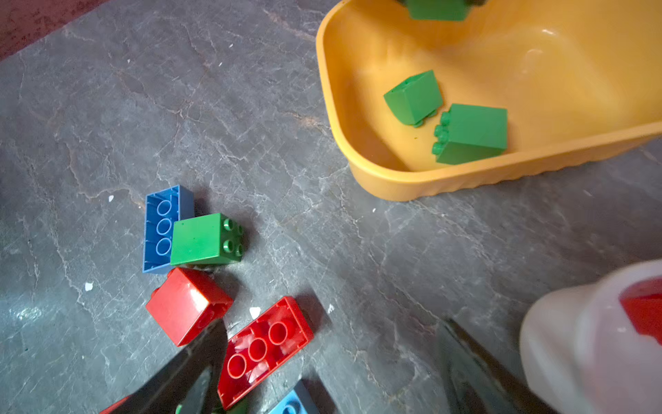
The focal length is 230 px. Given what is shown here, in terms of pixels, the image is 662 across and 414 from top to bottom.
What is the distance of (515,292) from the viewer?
0.531ft

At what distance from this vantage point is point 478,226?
0.180 m

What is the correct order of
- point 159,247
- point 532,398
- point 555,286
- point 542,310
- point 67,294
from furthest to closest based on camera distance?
point 67,294 > point 159,247 > point 555,286 > point 542,310 > point 532,398

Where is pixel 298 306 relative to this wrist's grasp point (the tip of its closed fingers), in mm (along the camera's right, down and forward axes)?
(-20, 21, 75)

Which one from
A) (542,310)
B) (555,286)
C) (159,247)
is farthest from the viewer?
(159,247)

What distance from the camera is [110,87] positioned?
294 mm

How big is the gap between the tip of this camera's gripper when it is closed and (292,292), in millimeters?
93

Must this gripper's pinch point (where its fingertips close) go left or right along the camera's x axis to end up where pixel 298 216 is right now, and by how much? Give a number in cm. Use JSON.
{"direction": "left", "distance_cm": 2.4}

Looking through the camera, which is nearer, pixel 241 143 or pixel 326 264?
pixel 326 264

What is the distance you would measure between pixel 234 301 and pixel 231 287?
1.0 centimetres

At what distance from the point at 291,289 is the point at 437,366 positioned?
0.112 meters

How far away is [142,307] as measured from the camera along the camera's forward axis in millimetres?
194

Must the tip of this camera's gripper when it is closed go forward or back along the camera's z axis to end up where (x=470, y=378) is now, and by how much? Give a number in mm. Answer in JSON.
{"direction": "back", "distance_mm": 27}

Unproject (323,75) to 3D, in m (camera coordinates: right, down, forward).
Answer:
(-0.002, -0.083, 0.164)

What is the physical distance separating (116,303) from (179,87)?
22.4 cm

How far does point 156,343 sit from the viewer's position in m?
0.183

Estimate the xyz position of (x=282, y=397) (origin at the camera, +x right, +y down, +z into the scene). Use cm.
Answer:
(-3.1, 12.7, 16.0)

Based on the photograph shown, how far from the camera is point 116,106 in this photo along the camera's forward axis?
0.922 feet

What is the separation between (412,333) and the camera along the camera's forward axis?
0.532ft

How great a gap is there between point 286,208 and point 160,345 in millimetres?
140

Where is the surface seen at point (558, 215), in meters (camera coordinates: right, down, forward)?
(0.174, 0.010, 0.174)

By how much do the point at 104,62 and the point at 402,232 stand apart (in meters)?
0.430

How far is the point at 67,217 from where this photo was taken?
0.236 m

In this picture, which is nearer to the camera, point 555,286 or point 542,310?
point 542,310

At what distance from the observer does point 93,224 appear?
0.750 ft

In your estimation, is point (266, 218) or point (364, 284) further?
point (266, 218)

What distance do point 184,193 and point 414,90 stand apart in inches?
8.35
